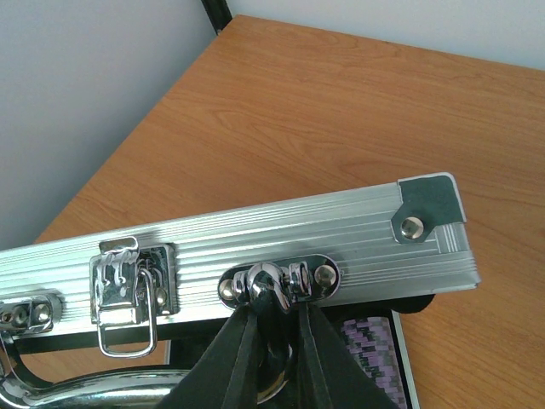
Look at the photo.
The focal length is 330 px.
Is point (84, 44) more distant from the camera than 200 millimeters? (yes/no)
Yes.

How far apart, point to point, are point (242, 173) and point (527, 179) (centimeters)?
Best guess: 30.2 centimeters.

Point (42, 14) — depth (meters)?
It's about 0.396 meters away.

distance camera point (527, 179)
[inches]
Roughly 12.8 inches from the viewpoint.

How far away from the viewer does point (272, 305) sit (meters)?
Depth: 0.086 meters.

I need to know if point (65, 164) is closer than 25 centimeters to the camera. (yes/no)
No.

